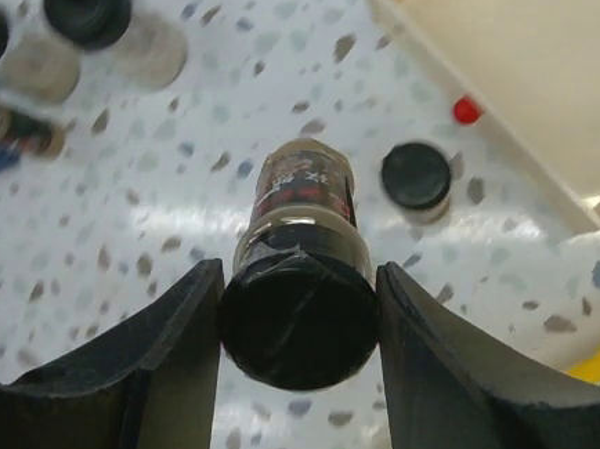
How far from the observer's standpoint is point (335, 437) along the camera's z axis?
411 mm

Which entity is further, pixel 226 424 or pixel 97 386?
pixel 226 424

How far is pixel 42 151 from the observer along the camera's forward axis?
483 mm

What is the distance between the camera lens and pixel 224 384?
438 millimetres

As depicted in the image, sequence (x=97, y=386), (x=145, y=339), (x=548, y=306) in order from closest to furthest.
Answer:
(x=97, y=386) → (x=145, y=339) → (x=548, y=306)

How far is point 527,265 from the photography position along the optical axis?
15.21 inches

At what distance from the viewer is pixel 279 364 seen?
13.5cm

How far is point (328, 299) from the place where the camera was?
5.07 inches

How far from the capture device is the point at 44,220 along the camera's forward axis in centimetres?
49.7

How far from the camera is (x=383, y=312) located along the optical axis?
132 mm

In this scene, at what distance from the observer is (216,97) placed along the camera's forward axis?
46.3cm

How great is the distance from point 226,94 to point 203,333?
0.376 meters

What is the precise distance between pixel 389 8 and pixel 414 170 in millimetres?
120

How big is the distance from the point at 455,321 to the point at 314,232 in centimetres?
5.4

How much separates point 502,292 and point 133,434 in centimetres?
36.0

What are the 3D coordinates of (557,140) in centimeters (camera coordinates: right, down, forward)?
(18.5, -6.1, 38.5)

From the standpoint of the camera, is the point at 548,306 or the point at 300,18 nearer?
the point at 548,306

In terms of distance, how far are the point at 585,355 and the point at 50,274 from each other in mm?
438

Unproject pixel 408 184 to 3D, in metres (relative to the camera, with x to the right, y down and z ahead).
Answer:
(0.062, -0.023, 0.310)

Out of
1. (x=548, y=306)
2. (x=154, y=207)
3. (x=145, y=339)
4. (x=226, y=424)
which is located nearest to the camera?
(x=145, y=339)

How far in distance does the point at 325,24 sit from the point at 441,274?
0.223 metres

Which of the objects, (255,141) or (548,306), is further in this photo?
(255,141)

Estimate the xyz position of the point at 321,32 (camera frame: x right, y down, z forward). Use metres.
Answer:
(0.018, -0.159, 0.444)
